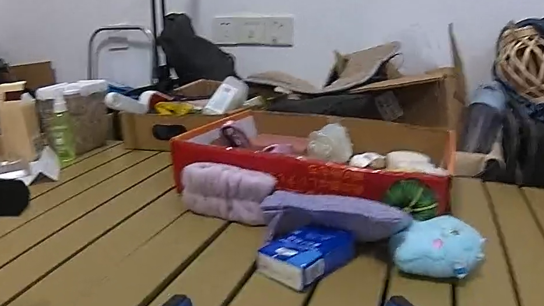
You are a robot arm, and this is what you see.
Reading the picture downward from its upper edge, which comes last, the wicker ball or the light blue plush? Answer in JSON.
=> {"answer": "the light blue plush"}
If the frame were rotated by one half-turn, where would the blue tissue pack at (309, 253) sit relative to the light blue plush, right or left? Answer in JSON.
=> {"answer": "right"}
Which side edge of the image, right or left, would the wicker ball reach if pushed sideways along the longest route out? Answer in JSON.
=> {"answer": "left"}
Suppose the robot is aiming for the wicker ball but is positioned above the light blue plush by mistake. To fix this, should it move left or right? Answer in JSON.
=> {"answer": "right"}
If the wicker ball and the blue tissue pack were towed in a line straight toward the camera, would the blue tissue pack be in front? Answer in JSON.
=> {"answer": "yes"}
